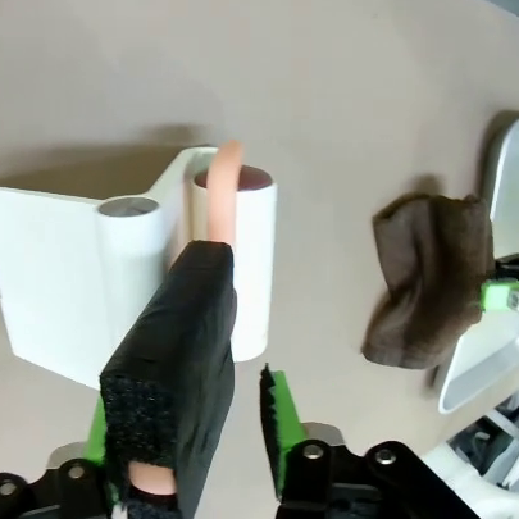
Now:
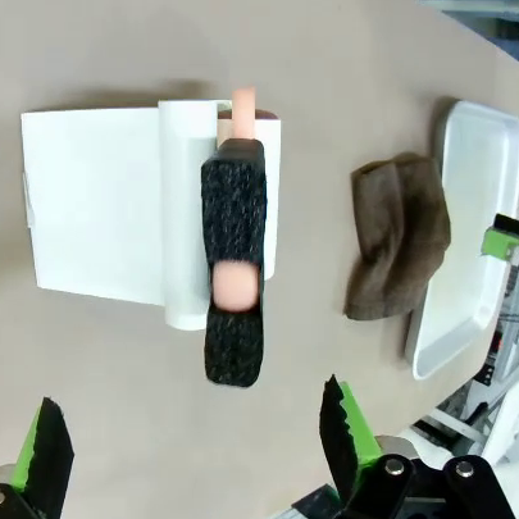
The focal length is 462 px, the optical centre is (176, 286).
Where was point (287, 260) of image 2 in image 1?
[298, 308]
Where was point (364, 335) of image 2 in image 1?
[388, 370]
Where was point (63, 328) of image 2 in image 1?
[42, 388]
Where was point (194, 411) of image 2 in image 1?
hidden
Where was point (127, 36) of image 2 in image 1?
[96, 82]
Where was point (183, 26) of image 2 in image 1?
[168, 61]
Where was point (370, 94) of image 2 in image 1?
[412, 117]
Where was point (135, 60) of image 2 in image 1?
[107, 111]
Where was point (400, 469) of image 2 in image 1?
on the gripper
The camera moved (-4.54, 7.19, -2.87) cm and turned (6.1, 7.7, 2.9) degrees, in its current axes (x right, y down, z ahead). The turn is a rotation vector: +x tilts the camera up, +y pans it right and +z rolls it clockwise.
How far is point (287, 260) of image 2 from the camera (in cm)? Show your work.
In image 1: (298, 308)
Lens distortion: small
With the camera's turn undone = (298, 308) rotated by (-6.1, -7.7, -2.9) degrees = (236, 352)
Disparity in y = 352 - 260 = 92 px
Pixels from centre = 352 - 286 = 66 px
Depth = (focal length * move down - pixels from centre * move ahead) / disparity = (462 * 7.19 - 66 * (-2.87)) / 92 = (3321.78 - (-189.42)) / 92 = 3511.2 / 92 = 38.2 cm
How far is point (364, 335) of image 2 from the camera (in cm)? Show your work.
In image 1: (388, 370)
Lens distortion: too large to triangulate
Estimated depth ≈ 48.9 cm
